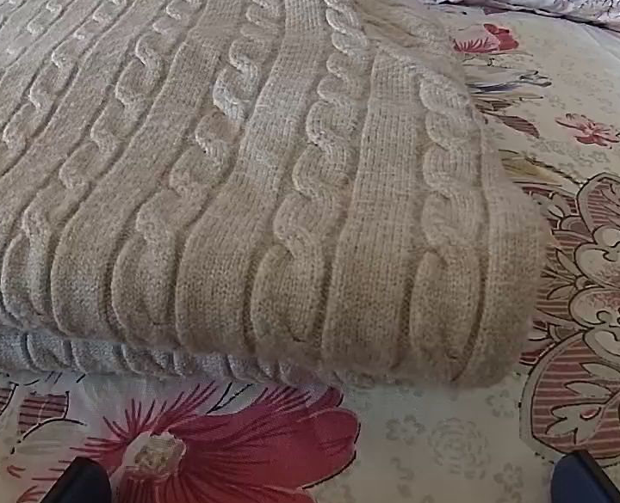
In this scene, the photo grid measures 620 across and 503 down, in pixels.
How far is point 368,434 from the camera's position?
0.374 ft

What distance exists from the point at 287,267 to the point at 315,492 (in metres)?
0.051

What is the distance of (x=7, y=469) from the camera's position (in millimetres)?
109

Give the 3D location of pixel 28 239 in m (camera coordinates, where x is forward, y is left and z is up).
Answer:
(0.097, 0.057, 0.004)

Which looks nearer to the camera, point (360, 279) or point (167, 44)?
point (360, 279)

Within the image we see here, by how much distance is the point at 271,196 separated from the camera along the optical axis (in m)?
0.106

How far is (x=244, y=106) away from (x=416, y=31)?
8.8cm

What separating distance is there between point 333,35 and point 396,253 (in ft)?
0.355

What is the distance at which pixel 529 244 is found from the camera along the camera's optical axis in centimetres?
8.8

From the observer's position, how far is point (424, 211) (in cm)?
10.0

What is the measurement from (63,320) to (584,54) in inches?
11.48

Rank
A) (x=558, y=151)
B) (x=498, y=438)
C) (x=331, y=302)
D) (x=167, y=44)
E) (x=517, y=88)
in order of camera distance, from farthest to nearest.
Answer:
(x=517, y=88), (x=558, y=151), (x=167, y=44), (x=498, y=438), (x=331, y=302)

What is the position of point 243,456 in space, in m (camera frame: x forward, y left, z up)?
(0.112, 0.015, -0.045)

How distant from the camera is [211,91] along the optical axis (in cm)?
14.2

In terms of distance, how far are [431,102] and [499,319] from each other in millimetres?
73

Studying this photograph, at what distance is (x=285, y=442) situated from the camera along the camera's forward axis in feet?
0.373

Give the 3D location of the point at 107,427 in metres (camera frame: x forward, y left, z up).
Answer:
(0.119, 0.050, -0.042)

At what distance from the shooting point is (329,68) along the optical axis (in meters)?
0.150

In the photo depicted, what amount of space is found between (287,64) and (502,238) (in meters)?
0.089

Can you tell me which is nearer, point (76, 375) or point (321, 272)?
point (321, 272)

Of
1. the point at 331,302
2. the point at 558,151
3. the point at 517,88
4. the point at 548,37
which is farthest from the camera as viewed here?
the point at 548,37

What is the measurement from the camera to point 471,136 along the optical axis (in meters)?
0.123

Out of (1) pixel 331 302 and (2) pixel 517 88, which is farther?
(2) pixel 517 88
